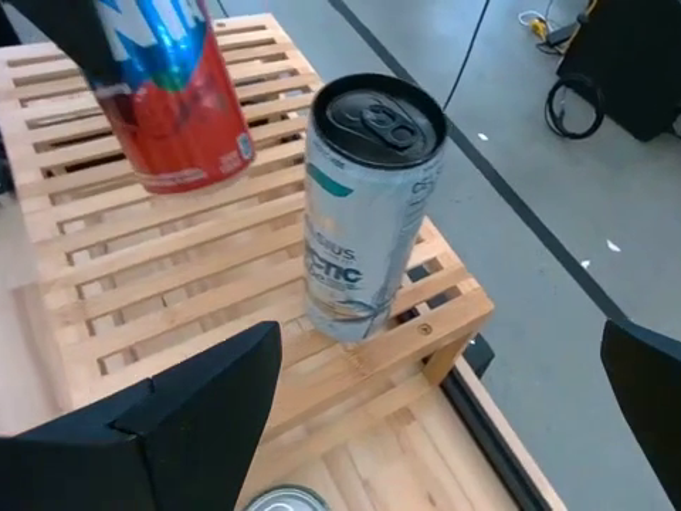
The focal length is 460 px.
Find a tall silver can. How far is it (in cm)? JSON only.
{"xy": [366, 213], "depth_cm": 18.6}
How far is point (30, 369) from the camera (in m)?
0.401
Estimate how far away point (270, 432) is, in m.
0.261
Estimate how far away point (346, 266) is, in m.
0.218
